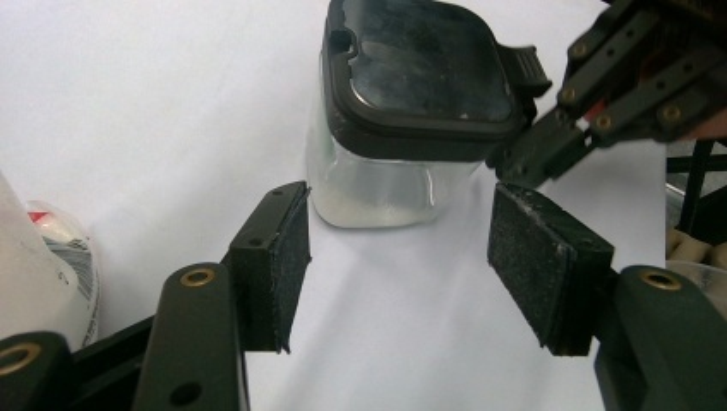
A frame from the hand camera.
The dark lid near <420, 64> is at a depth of 145 millimeters.
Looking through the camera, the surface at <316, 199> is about 197 millimeters away.
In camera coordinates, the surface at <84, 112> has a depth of 198 millimeters.
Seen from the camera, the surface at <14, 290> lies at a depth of 96 millimeters.
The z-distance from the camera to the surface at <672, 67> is 147 millimeters.
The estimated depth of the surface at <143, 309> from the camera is 161 millimeters.
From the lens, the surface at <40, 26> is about 218 millimeters away.
